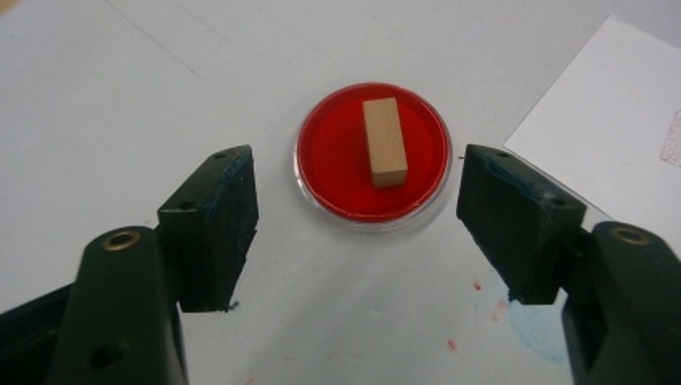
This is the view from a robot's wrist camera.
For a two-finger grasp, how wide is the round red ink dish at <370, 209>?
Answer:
Around 7.8 cm
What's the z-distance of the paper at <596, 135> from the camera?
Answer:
Around 18.1 cm
